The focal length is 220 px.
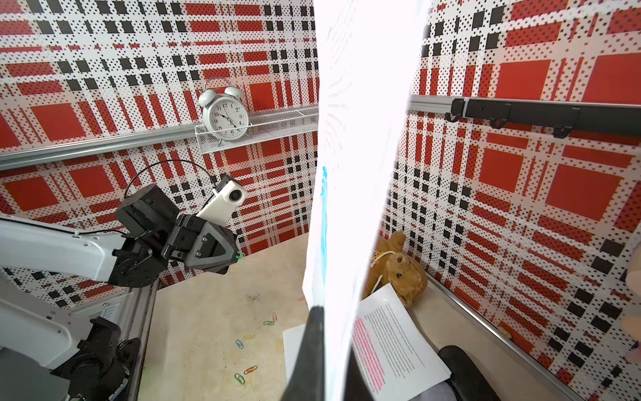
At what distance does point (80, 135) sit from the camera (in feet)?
1.796

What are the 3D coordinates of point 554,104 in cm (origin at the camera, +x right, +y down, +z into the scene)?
(33.1, -12.3, 32.0)

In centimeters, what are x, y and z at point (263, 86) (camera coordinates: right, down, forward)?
(-18.4, -32.3, 70.0)

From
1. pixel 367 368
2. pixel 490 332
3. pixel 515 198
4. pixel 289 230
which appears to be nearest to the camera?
pixel 515 198

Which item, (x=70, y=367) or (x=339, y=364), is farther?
(x=70, y=367)

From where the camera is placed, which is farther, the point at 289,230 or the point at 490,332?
the point at 289,230

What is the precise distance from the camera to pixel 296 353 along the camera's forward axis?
51.2 cm

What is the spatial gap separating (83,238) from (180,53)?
0.466 meters

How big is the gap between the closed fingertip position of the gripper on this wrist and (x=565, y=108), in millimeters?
430

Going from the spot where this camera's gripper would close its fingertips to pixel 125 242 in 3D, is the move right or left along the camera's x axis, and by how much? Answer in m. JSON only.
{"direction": "left", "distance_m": 0.336}

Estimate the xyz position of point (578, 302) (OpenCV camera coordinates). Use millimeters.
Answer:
(454, 175, 398)

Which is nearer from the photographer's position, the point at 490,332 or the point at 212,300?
the point at 490,332

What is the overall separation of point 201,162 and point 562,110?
31.73 inches

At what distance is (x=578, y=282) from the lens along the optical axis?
389mm

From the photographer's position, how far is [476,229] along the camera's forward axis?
528 mm

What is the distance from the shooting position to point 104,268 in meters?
0.355

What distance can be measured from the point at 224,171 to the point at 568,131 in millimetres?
796

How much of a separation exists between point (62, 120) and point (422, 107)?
843 mm

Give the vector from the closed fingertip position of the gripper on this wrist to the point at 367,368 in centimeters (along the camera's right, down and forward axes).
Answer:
(9.3, 28.7, 37.8)

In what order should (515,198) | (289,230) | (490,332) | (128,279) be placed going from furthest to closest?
(289,230) > (490,332) > (515,198) > (128,279)

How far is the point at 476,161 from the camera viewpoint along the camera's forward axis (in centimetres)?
48.0

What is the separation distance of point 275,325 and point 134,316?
404 mm

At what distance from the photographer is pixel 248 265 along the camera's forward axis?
30.37 inches

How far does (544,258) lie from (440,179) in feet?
0.793

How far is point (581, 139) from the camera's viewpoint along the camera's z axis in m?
0.332

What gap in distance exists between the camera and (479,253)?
0.541 metres

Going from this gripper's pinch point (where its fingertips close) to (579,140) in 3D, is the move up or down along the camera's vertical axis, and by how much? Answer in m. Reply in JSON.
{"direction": "up", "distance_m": 0.129}
